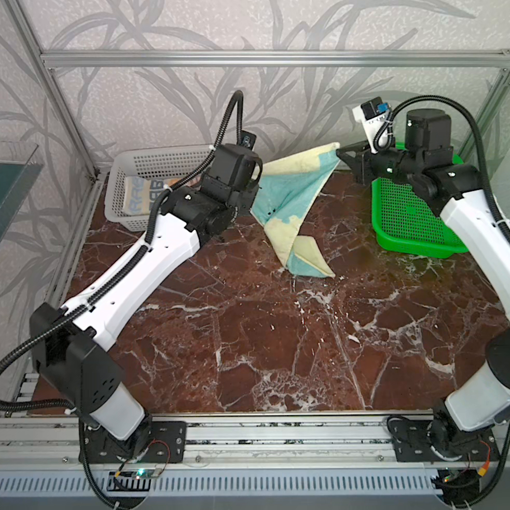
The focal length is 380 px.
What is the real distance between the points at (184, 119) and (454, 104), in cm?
74.6
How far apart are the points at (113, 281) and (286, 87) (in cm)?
77.3
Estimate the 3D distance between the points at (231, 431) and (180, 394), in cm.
13.2
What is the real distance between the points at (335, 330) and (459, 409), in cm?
31.4
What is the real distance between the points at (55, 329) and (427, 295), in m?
0.853
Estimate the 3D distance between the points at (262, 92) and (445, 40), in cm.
48.6
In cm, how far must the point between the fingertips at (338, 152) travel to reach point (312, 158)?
5.4
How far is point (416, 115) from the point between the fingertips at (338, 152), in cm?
20.6
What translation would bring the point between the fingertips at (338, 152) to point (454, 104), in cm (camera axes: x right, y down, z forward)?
16.1, -5.9, -15.4
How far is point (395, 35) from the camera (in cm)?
95.2
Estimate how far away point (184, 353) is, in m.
0.868
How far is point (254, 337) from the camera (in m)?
0.898
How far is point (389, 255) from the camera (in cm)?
103.6
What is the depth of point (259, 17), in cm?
91.4
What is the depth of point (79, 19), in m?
0.910
